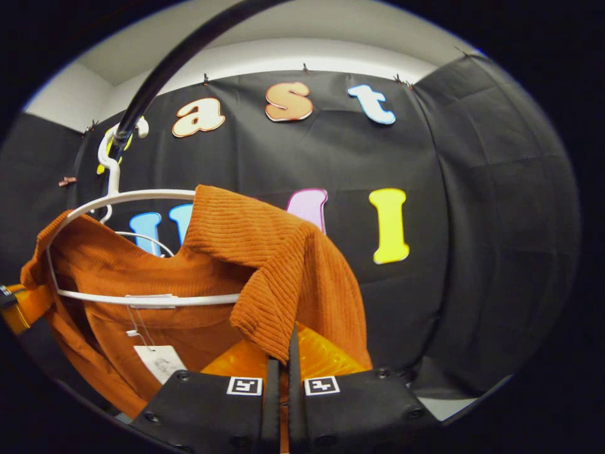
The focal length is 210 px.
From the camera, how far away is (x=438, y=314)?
29.06 inches

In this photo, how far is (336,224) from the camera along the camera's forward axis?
0.685 meters

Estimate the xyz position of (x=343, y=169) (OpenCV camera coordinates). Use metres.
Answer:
(0.154, -0.236, 0.701)

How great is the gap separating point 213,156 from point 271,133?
0.238m

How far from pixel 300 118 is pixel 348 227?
51.3cm

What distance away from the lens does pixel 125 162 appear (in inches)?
22.66

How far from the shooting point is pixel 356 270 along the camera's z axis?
0.686 meters

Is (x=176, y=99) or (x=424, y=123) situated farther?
(x=424, y=123)

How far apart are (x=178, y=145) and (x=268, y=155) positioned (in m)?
0.379

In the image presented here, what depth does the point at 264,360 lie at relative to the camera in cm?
8.4

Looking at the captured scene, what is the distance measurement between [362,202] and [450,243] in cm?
51.6

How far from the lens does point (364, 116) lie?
28.76 inches

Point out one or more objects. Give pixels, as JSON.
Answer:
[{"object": "paper tag", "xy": [159, 363]}]

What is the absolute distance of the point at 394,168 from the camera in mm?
729

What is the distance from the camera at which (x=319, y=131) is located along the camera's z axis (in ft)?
2.297

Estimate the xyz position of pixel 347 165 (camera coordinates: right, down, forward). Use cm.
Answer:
(17.1, -25.7, 70.4)
